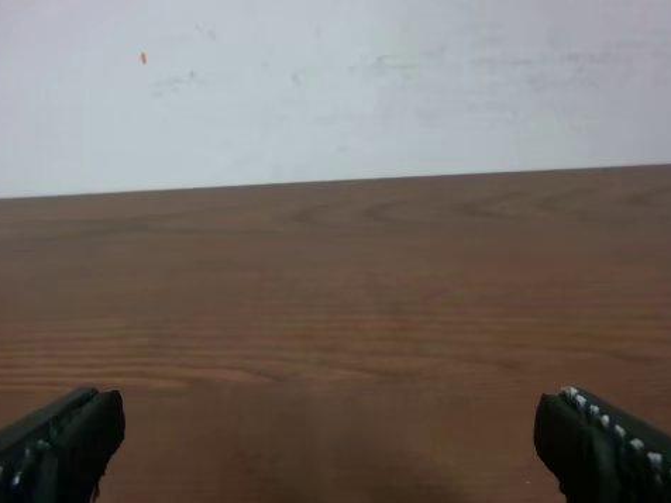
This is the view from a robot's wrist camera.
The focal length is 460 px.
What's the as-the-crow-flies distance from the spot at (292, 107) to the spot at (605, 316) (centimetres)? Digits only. 40.8
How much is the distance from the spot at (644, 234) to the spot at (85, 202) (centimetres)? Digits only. 66.1
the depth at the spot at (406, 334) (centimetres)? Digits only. 35.6
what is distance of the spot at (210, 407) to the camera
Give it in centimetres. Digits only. 30.3
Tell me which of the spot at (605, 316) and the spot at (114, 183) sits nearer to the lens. spot at (605, 316)
